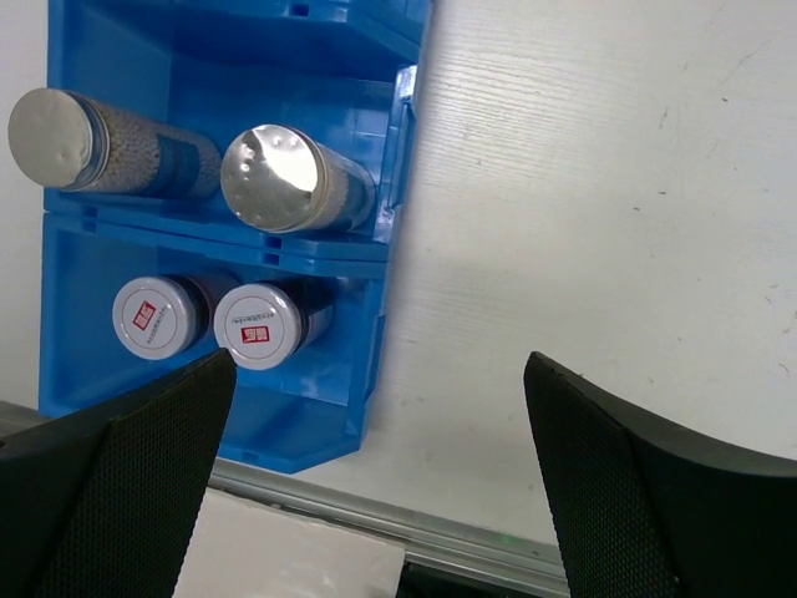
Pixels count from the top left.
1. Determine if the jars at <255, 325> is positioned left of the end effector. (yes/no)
Yes
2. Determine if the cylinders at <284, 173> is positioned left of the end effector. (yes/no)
Yes
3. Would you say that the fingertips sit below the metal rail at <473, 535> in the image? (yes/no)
No.
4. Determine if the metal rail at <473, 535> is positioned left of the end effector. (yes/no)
No
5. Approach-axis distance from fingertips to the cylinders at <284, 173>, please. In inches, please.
I'd say 5.5 in.
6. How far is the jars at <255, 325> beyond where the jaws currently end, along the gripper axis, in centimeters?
About 12.2 cm.
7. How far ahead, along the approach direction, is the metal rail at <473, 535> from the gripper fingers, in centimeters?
It's 3.7 cm.
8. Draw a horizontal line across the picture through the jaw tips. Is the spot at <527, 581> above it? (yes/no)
No.
